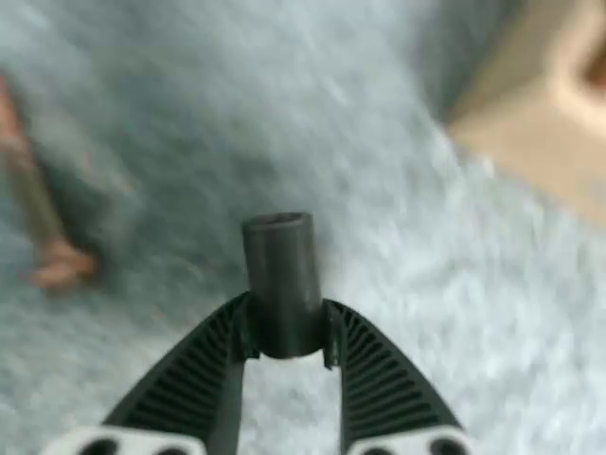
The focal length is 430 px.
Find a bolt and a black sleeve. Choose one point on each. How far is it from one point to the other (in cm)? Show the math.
Bolt: pixel (37, 223), depth ≈ 12.6 cm
Black sleeve: pixel (279, 276), depth ≈ 10.4 cm
Difference in the image plane ≈ 7.4 cm
Depth difference = 12.6 - 10.4 = 2.2 cm
Total distance = sqrt(difference in the image plane^2 + depth difference^2) = sqrt(7.4^2 + 2.2^2) = 7.7 cm
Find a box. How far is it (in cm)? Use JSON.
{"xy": [531, 113], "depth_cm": 9.5}
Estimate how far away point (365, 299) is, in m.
0.14
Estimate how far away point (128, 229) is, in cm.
13.0
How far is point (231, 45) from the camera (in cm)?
13.4
